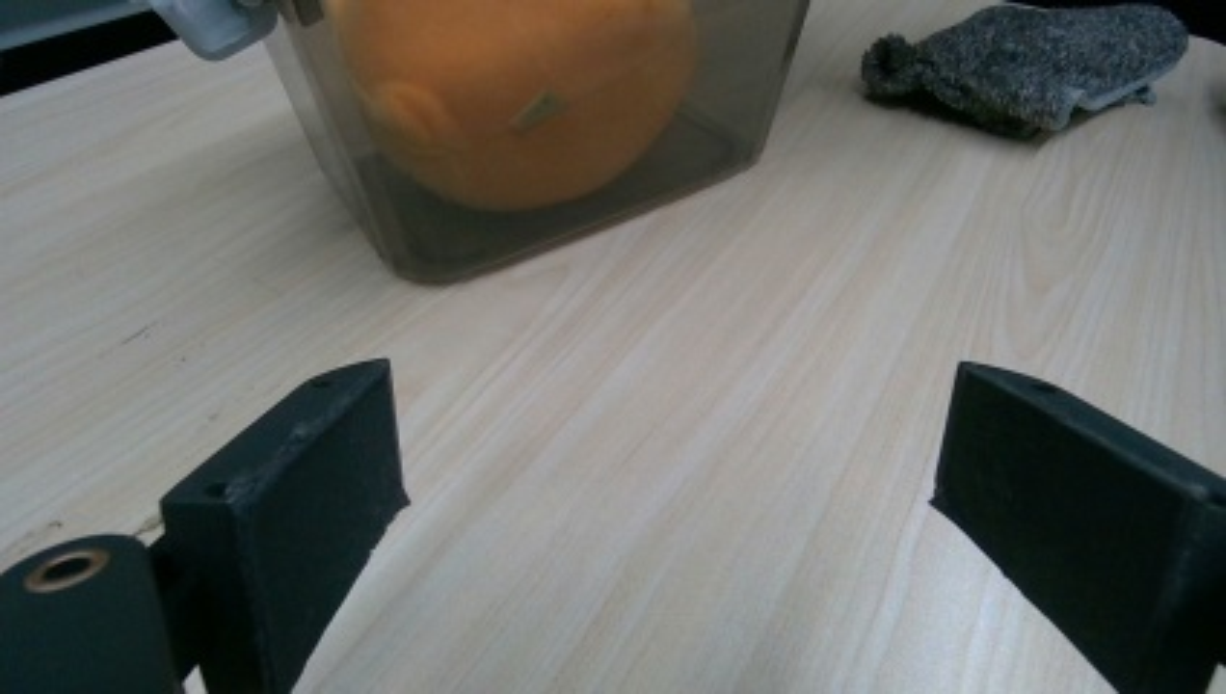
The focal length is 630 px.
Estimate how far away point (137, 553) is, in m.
0.058
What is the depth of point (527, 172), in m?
0.236
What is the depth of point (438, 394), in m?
0.214
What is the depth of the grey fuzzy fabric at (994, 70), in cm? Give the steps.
Physical span: about 16.5 cm
Edges: (863, 70), (1166, 70)
Apparent span = 1166 - 863 = 303 px
Distance = focal length * physical span / apparent span = 630 * 16.5 / 303 = 34.3 cm
